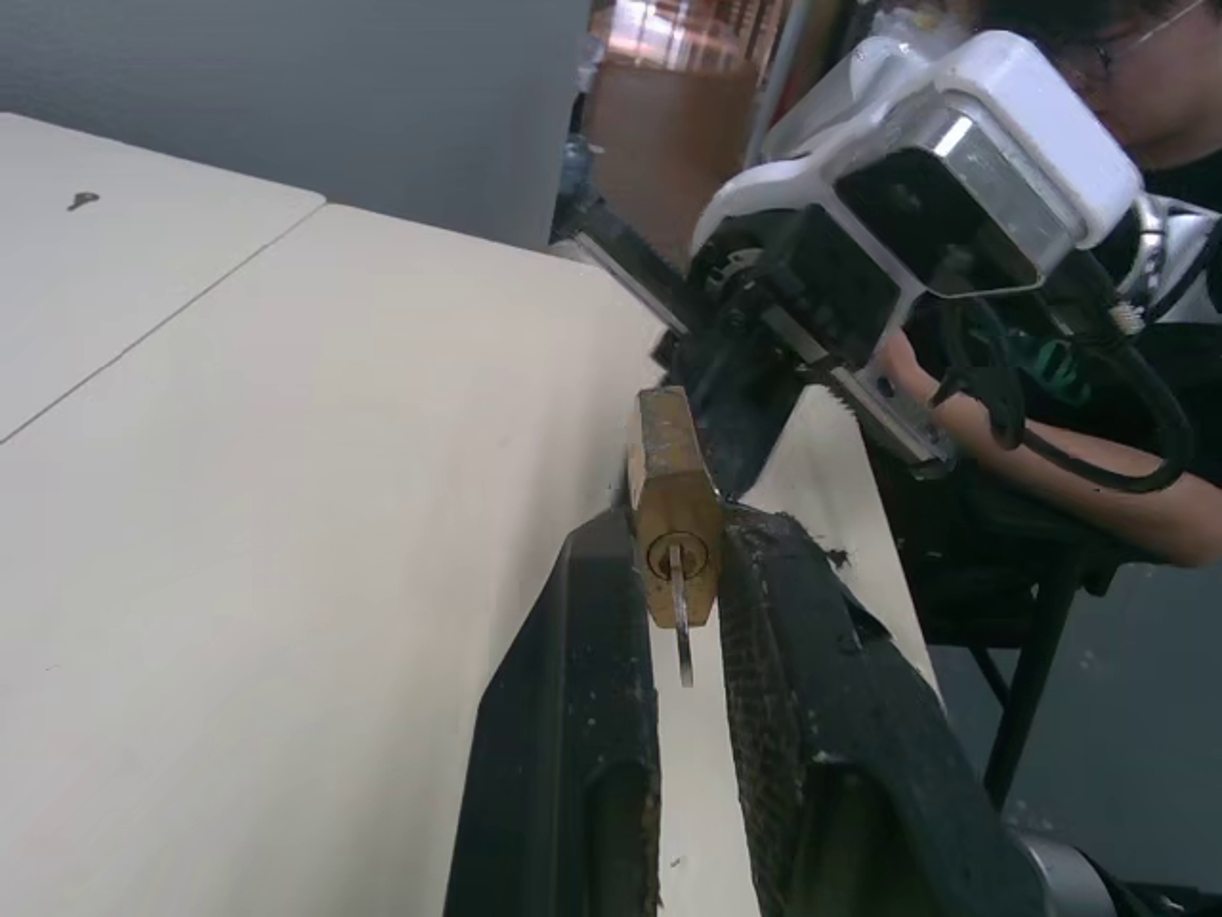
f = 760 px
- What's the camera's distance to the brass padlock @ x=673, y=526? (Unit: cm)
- 9.6 cm.
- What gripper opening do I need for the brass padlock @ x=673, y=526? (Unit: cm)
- 1.1 cm.
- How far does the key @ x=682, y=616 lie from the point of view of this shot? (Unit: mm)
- 94 mm.
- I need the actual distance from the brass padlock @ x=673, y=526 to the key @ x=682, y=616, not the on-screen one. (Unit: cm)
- 1.1 cm.
